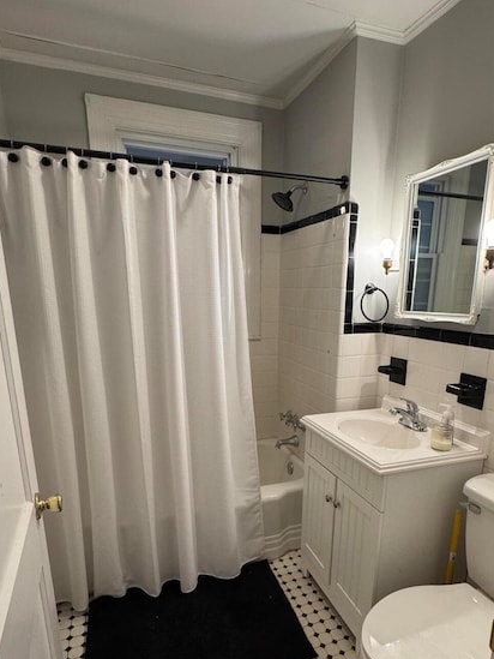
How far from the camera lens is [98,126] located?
236 centimetres

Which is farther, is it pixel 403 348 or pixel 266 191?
pixel 266 191

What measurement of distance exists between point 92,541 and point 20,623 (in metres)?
1.16

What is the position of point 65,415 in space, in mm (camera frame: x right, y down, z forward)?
(-752, 378, 1654)

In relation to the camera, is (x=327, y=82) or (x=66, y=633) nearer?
(x=66, y=633)

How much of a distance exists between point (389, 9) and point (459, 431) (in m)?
1.75

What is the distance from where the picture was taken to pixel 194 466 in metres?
1.84

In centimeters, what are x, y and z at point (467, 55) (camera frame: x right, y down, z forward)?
(85, -101, 168)

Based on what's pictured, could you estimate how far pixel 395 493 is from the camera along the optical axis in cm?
128

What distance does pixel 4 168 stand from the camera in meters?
1.60

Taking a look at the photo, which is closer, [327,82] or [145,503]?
[145,503]

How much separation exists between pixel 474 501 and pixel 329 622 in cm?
87

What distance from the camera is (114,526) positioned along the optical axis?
1.69 metres

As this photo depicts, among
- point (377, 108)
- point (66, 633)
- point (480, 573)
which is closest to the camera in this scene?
point (480, 573)

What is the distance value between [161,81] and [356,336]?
1.73m

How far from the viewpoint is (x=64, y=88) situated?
2.32 meters

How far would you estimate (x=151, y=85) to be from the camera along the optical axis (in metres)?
2.44

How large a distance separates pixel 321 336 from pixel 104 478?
1.26m

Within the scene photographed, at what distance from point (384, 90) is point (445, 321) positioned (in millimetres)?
1114

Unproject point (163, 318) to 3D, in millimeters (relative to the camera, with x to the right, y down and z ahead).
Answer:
(-350, -22, 1747)

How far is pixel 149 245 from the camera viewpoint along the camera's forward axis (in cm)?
177

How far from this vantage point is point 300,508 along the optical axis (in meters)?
2.04

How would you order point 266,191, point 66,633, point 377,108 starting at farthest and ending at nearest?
point 266,191 > point 377,108 > point 66,633
